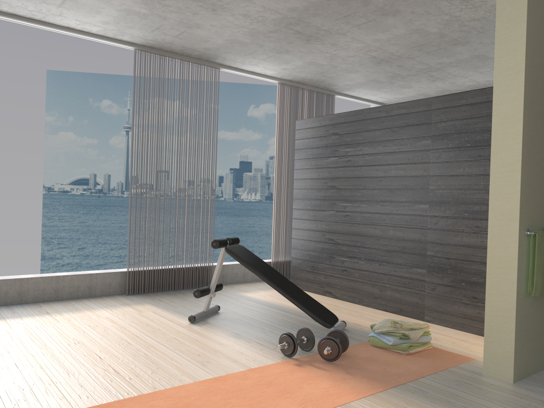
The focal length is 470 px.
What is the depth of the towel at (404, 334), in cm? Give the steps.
Edges: (370, 327), (428, 332)
True size ≈ 46.3 cm
Size in the image = √((428 − 370)² + (332 − 327)²) = 58 px
Depth = focal length × true size / size in the image = 470 × 46.3 / 58 = 375.2 cm
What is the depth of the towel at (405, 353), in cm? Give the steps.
Edges: (370, 345), (432, 344)
True size ≈ 47.9 cm
Size in the image = √((432 − 370)² + (345 − 344)²) = 62 px
Depth = focal length × true size / size in the image = 470 × 47.9 / 62 = 363.1 cm
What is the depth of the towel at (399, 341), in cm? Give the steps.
Edges: (368, 336), (431, 340)
True size ≈ 49.2 cm
Size in the image = √((431 − 368)² + (340 − 336)²) = 63 px
Depth = focal length × true size / size in the image = 470 × 49.2 / 63 = 367.0 cm
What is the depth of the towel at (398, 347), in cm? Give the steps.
Edges: (368, 338), (429, 345)
True size ≈ 47.9 cm
Size in the image = √((429 − 368)² + (345 − 338)²) = 61 px
Depth = focal length × true size / size in the image = 470 × 47.9 / 61 = 369.1 cm
